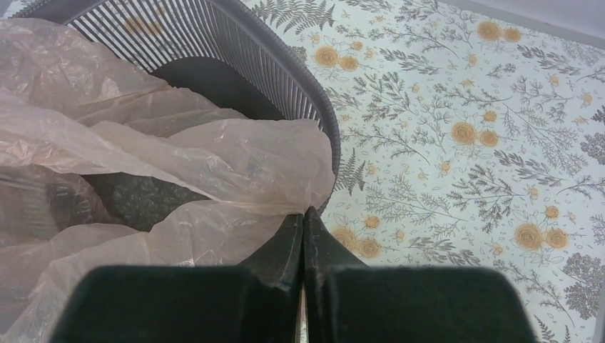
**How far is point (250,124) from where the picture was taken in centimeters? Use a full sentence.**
Point (250,124) is at a depth of 15.8 centimeters.

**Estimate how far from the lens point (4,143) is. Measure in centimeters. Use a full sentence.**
Point (4,143) sits 20.7 centimeters from the camera.

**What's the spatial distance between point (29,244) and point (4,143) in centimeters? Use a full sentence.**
Taking depth into account, point (29,244) and point (4,143) are 7.2 centimeters apart.

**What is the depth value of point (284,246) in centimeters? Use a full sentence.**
The distance from the camera to point (284,246) is 9.4 centimeters.

